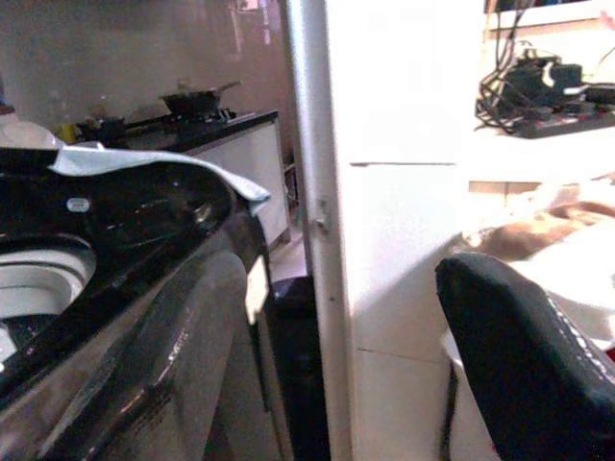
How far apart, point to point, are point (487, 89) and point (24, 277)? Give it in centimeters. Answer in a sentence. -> The segment joining point (487, 89) and point (24, 277) has a length of 85.0 centimeters.
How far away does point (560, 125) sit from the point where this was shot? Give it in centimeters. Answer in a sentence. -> Point (560, 125) lies at roughly 69.7 centimeters from the camera.
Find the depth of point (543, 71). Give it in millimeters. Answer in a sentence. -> Point (543, 71) lies at roughly 748 millimeters from the camera.
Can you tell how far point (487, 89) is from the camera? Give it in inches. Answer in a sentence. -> The camera is separated from point (487, 89) by 30.4 inches.
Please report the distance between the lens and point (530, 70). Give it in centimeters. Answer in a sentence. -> From the viewpoint of this photo, point (530, 70) is 75.4 centimeters away.
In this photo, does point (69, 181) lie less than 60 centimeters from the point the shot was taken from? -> Yes.
